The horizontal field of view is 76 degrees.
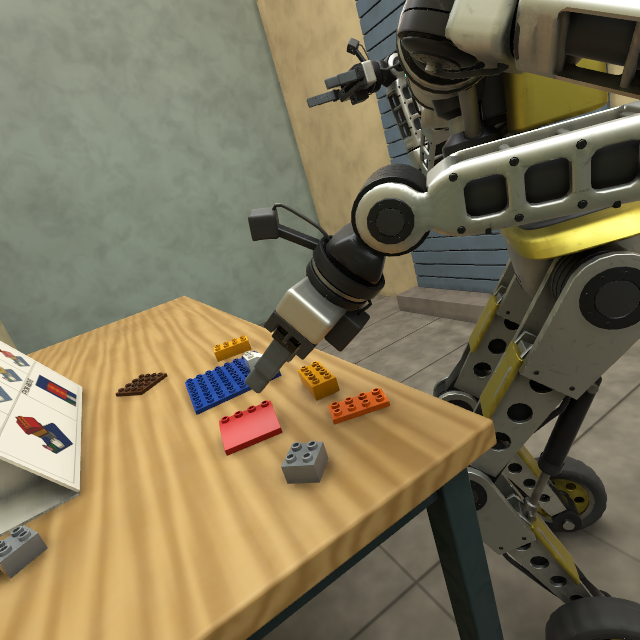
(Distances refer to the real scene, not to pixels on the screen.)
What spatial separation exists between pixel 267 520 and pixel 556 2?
1.506 ft

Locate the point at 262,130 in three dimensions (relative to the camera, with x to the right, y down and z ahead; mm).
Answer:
(-487, -1606, 3451)

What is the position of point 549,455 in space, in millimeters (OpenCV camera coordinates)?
(366, 216, 650)

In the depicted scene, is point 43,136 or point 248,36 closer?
point 43,136

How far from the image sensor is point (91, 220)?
2.934 meters

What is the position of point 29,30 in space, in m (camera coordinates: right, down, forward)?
(-1.876, -1.869, 2.630)

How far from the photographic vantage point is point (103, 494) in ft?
1.423

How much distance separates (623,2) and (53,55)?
11.444 ft

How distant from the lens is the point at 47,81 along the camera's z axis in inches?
106.65

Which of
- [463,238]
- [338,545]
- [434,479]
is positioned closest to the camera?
[338,545]

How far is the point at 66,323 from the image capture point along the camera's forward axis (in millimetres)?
2943

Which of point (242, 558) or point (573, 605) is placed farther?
point (573, 605)

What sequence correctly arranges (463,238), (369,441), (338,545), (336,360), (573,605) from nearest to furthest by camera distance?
(338,545) → (369,441) → (336,360) → (573,605) → (463,238)

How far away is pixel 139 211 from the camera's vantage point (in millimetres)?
3078

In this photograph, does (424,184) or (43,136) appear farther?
(43,136)

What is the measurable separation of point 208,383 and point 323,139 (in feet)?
10.016

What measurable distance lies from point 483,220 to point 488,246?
2.191 m

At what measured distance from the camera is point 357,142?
2925 mm

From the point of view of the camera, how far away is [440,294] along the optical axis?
104.44 inches

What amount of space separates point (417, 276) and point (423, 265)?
4.79 inches

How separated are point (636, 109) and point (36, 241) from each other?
10.974 ft

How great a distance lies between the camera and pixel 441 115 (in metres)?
0.610

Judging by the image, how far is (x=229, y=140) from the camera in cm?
333.0
